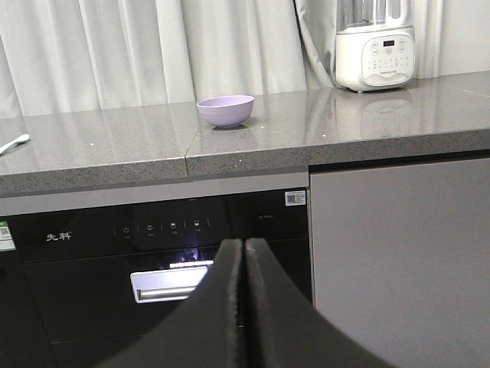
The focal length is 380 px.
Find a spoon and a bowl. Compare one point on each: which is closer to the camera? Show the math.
Spoon: at (21, 139), depth: about 91.9 cm
Bowl: at (227, 111), depth: about 82.1 cm
Depths: 82.1 < 91.9
Closer: bowl
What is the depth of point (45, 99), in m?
1.312
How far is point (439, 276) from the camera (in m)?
0.795
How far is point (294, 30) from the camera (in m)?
1.219
